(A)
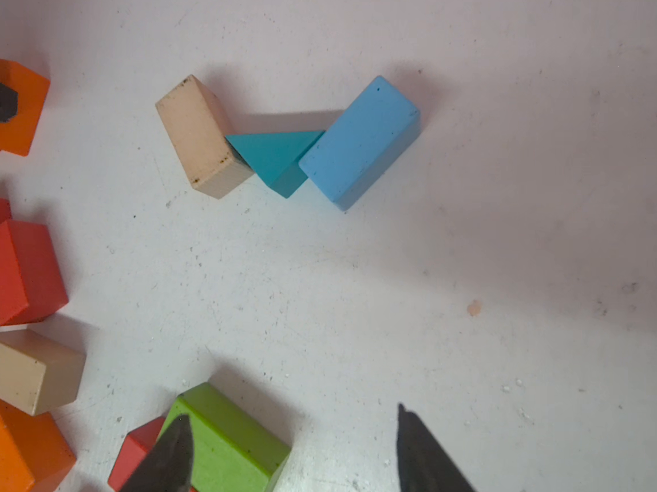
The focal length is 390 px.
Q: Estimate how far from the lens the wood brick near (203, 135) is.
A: 21.6 cm
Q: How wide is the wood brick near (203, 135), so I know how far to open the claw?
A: 3.3 cm
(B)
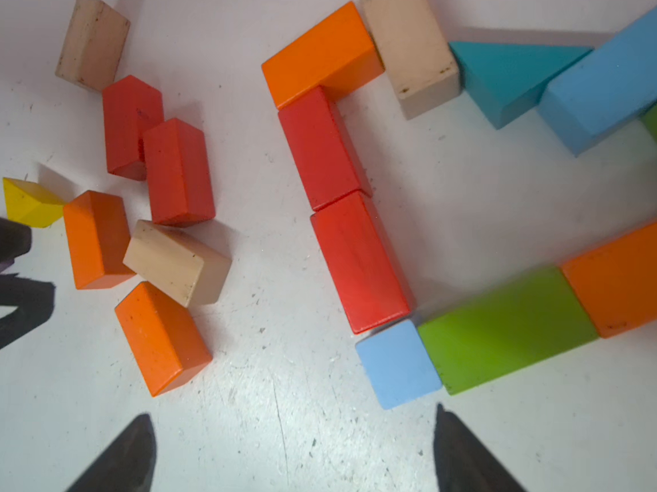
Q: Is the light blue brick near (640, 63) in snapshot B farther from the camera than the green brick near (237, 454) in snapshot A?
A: no
